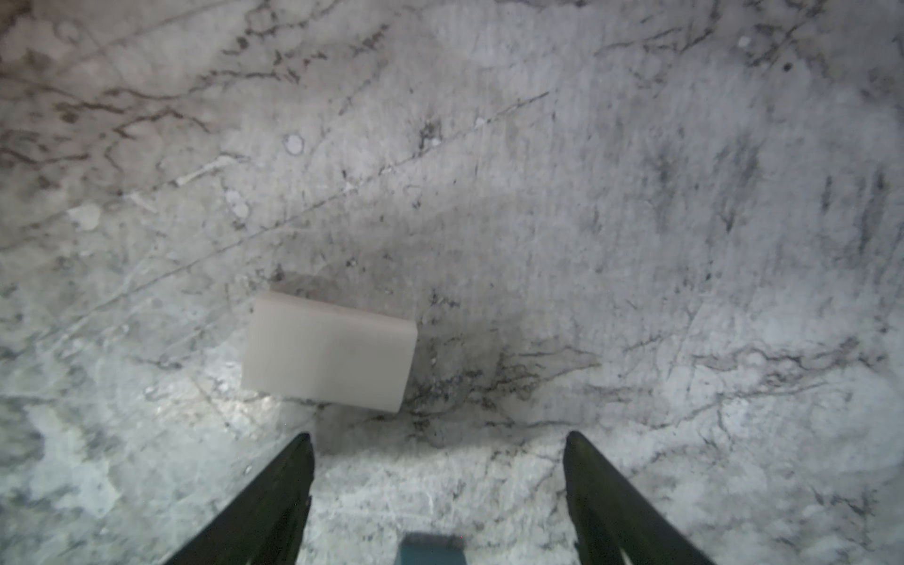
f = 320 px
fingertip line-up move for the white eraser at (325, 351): 3 centimeters to the left, then 3 centimeters up.
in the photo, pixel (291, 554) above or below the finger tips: Below.
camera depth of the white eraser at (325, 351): 9 centimeters.
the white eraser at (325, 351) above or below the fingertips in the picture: Above.
